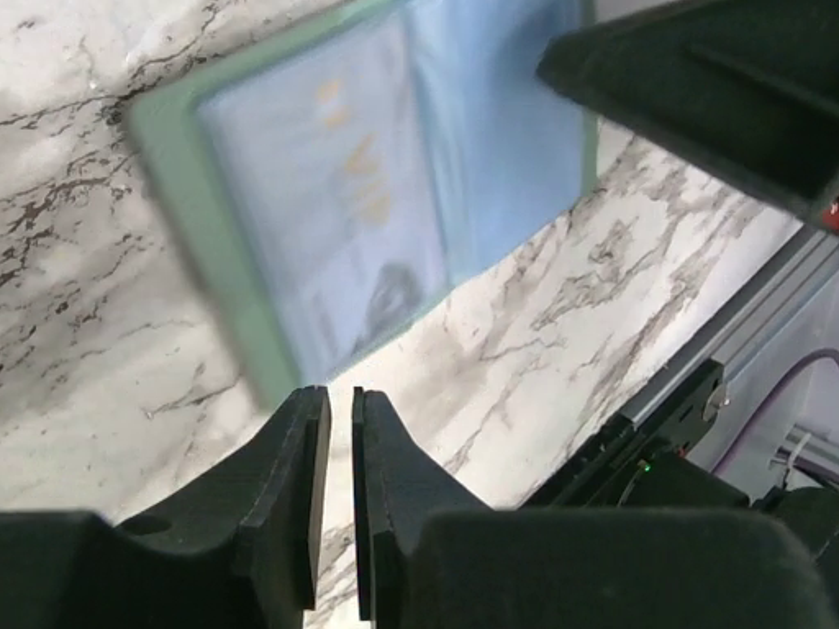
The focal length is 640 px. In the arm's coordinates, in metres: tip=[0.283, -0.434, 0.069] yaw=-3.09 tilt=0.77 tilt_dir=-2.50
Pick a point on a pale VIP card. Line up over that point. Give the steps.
Pale VIP card: at (318, 135)
Spot straight below the gripper: (237, 328)
Error right in the image: about 0.029 m
Error up in the image: about 0.051 m
Image right, in the arm's axes = (cos(yaw), sin(yaw)) = (cos(-3.09), sin(-3.09)) = (-0.999, -0.052)
Image up, in the arm's axes = (-sin(yaw), cos(yaw)) = (0.052, -0.999)
Move = error right * image right + error up * image up = 0.029 * (-0.999, -0.052) + 0.051 * (0.052, -0.999) = (-0.026, -0.052) m
New position = tip + move = (0.283, -0.434) + (-0.026, -0.052) = (0.257, -0.486) m
Distance to move = sqrt((-0.026)^2 + (-0.052)^2) = 0.058 m
Lined up before moving (within 0.02 m)? 0.058 >= 0.02, so no
